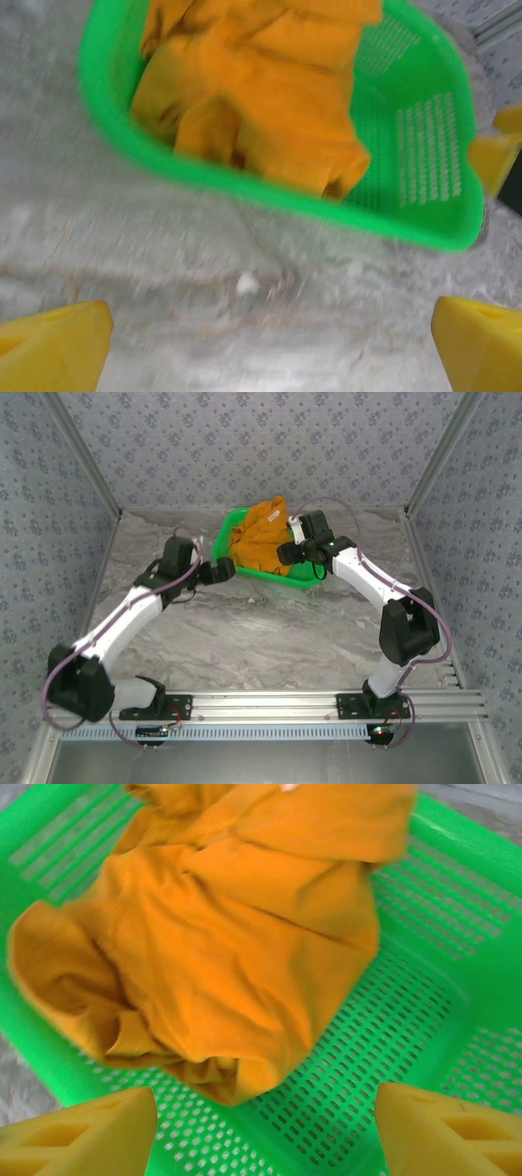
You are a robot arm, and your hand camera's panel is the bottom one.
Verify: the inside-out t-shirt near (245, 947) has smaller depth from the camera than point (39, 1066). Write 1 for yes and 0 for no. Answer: 0
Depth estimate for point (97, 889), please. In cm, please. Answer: 25.0 cm.
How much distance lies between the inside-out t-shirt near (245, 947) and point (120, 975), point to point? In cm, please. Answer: 9.1 cm.
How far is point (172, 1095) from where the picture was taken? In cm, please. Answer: 21.8 cm.
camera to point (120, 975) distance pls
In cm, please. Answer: 22.7 cm.
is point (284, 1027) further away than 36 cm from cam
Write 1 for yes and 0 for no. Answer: 0
